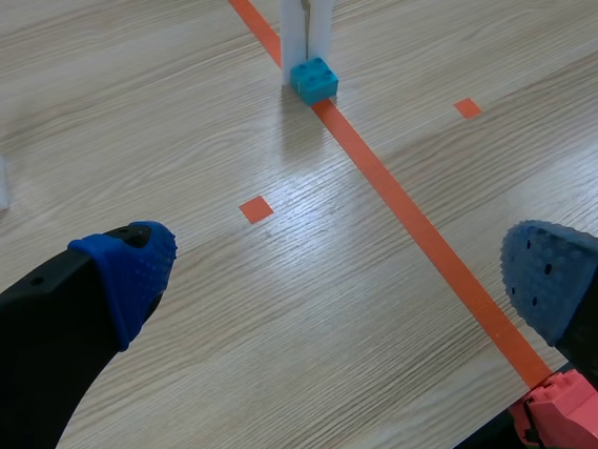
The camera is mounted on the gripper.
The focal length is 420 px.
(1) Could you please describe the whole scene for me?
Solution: A pale wood-grain surface is crossed diagonally by an orange stripe, with a small orange square on either side of it. A teal studded block sits on the stripe near the top, touching two white upright pieces. Two dark gripper fingers with bumpy blue tips reach in from the left and right, and a reddish-pink object is at the bottom right corner.
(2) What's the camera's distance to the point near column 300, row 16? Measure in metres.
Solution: It's roughly 0.316 m from the lens.
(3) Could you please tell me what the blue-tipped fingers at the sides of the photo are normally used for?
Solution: They are normally used for gripping and picking up objects.
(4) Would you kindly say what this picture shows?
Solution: It shows a gripper's view of a wood-grain surface with an orange line across it and a small teal studded block near the top.
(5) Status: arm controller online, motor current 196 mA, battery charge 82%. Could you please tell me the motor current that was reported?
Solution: The reported motor current is 196 mA.
